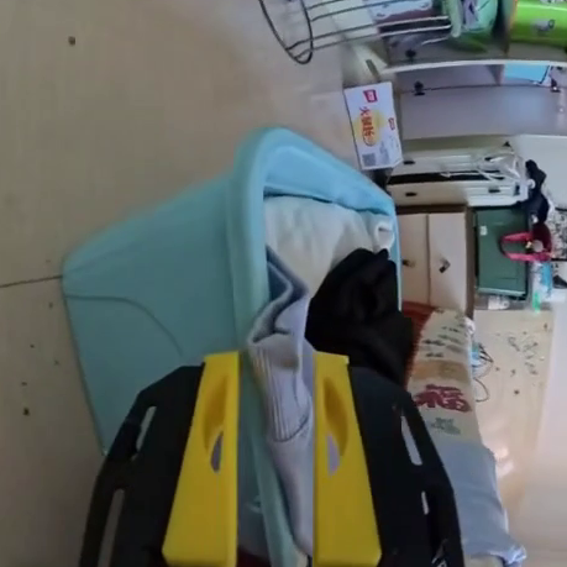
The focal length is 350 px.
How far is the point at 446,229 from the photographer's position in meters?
1.55

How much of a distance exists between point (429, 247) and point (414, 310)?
0.31m

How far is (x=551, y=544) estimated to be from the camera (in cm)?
184.2

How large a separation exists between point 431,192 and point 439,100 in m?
0.62

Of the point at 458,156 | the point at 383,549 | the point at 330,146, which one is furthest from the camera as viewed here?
the point at 458,156

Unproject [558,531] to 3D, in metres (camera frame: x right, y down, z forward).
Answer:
(2.373, 1.933, 1.844)

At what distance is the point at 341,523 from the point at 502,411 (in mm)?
2497

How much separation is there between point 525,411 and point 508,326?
0.63 m

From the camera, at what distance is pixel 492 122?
1647 millimetres

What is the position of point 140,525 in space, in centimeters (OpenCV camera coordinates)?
(-3.0, 4.9, 5.6)

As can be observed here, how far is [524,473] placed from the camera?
1.94 metres

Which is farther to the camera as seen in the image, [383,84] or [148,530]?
[383,84]

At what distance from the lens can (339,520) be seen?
60 millimetres

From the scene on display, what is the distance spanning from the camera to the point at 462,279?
5.088 ft

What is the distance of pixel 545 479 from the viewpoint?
1880 millimetres

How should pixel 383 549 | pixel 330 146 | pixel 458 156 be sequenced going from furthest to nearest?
pixel 458 156 → pixel 330 146 → pixel 383 549

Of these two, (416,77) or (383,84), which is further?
(416,77)

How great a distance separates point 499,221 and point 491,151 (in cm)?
38.5

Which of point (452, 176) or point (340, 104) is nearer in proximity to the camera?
point (340, 104)

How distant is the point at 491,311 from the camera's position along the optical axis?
187.4 cm

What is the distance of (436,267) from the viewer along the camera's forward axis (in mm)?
1586

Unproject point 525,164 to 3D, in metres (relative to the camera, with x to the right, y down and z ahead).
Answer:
(1.229, -0.659, 1.510)
